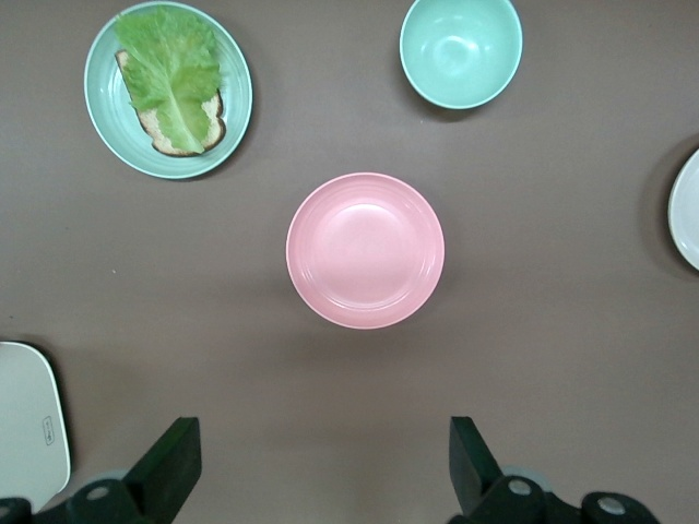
Does the direction the gripper faces take it within 3 cm of the pink bowl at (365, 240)? Write 1 for yes and 0 for no.
0
Along the approach direction, how far must the gripper still advance to reach the pink bowl in cm?
39.0
